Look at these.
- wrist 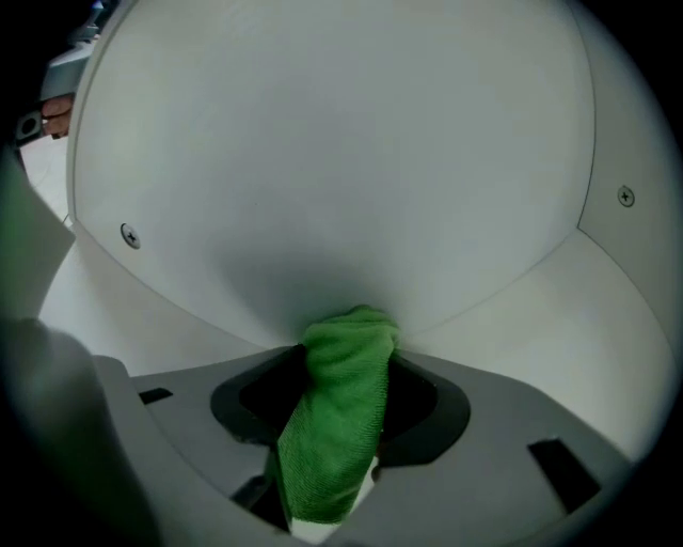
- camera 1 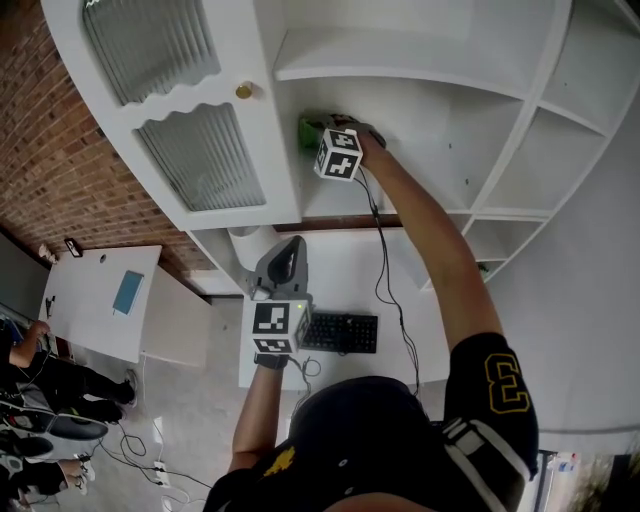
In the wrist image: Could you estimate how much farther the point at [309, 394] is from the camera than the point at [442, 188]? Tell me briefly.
Estimated 2.2 centimeters.

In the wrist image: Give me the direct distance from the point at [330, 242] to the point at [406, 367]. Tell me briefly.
It comes to 7.0 centimeters.

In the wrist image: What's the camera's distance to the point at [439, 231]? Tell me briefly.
Depth: 7.3 centimeters.

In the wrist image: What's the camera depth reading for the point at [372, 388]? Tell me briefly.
I'd say 7.3 centimeters.

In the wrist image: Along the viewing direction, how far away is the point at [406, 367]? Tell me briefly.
Roughly 6.7 centimeters.

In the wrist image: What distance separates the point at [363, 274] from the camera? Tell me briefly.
It's 8.7 centimeters away.

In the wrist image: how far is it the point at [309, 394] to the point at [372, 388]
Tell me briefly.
I get 3.9 centimeters.

